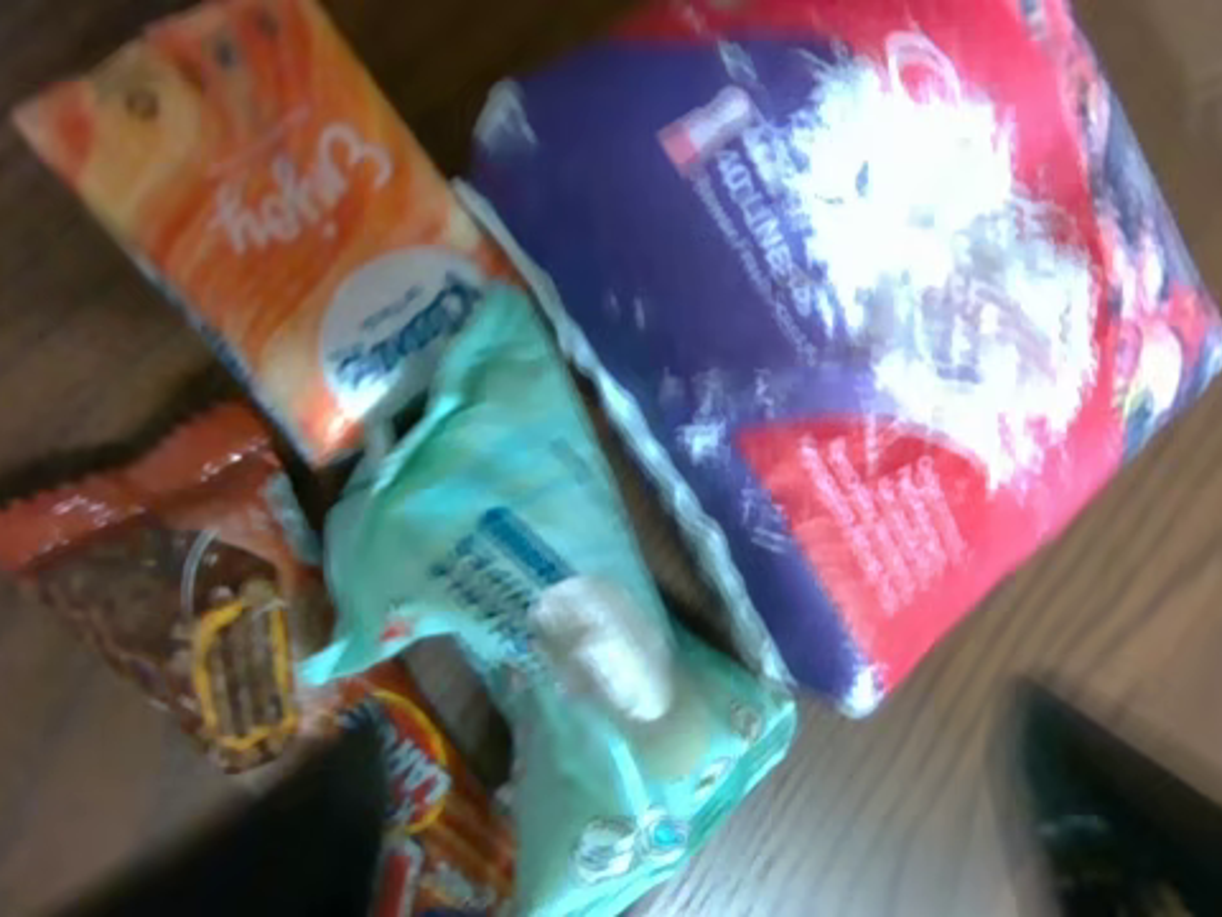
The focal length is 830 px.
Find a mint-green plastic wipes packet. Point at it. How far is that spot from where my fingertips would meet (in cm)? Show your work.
Where the fingertips would meet: pixel (680, 758), depth ≈ 9.5 cm
Mint-green plastic wipes packet: pixel (482, 551), depth ≈ 15.1 cm
Forward = object depth - fingertip depth = 15.1 - 9.5 = 5.6 cm
Right of the fingertips ≈ -3.6 cm
Down from the fingertips ≈ -1.7 cm
Total distance = √(forward² + right² + down²) = √(5.6² + (-3.6)² + (-1.7)²) = 6.9 cm
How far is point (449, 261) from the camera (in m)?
0.149
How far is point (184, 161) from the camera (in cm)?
13.7
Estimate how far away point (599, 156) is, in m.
0.139
